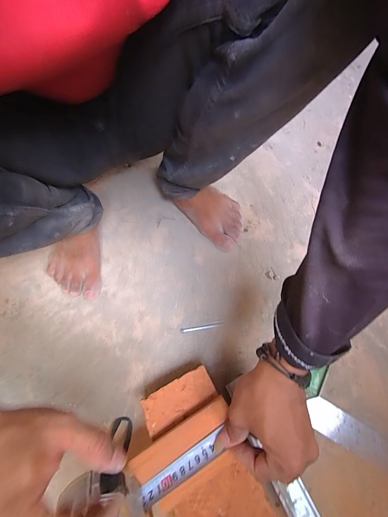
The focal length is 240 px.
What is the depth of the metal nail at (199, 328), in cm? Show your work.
Edge pixels: (180, 331), (222, 324)
Actual span ≈ 7.1 cm
Apparent span = sqrt((222 - 180)^2 + (331 - 324)^2) = 43 px
Depth = focal length * actual span / apparent span = 240 * 7.1 / 43 = 39.6 cm
